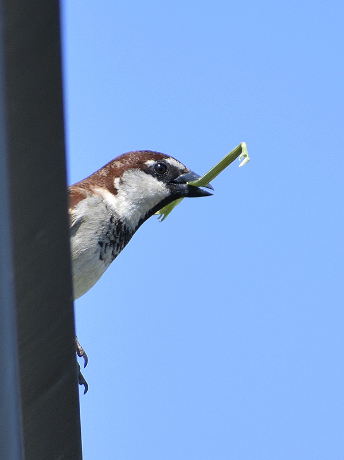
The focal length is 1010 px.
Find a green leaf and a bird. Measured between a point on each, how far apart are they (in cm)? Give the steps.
Green leaf: at (210, 175), depth ≈ 36.9 cm
Bird: at (119, 212), depth ≈ 37.0 cm
Gap in the image plane ≈ 3.6 cm
Depth gap = 37.0 − 36.9 = 0.1 cm
Distance = √(gap in the image plane² + depth gap²) = √(3.6² + 0.1²) = 3.6 cm
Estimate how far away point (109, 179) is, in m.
0.384
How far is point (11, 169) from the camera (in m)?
0.203
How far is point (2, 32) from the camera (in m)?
0.196
